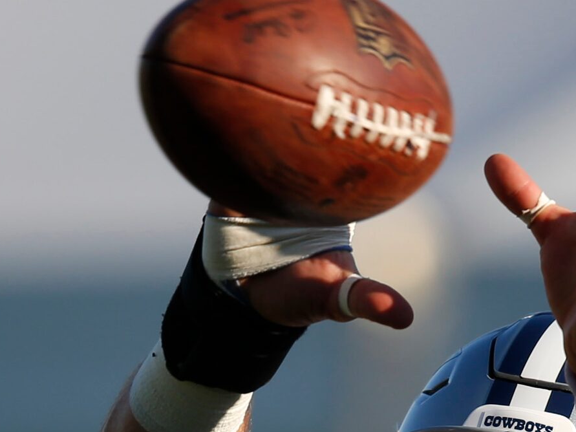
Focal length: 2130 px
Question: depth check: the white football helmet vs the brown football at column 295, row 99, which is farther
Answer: the white football helmet

